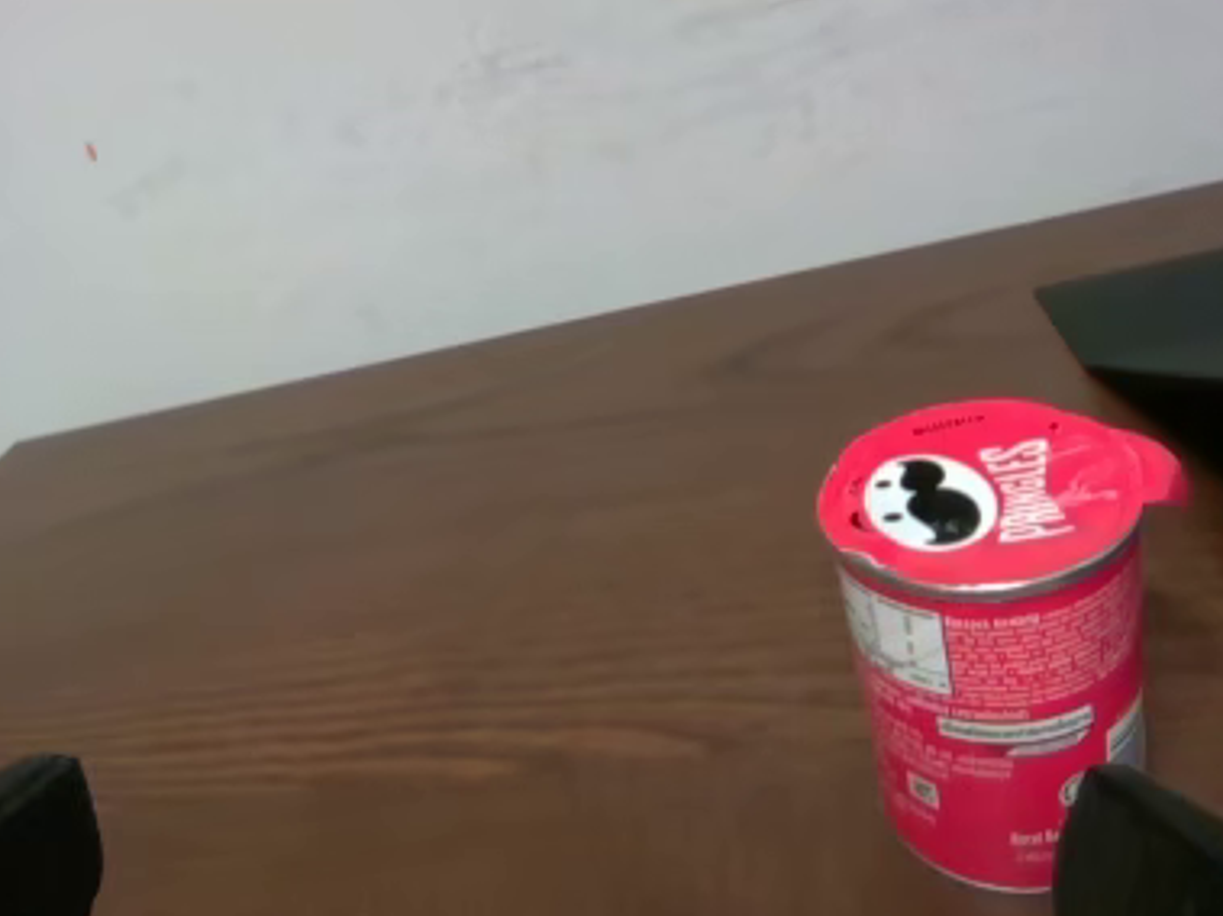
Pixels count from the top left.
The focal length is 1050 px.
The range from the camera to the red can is 236 mm.
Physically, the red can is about 119 mm in length.
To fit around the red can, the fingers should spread 64 mm.
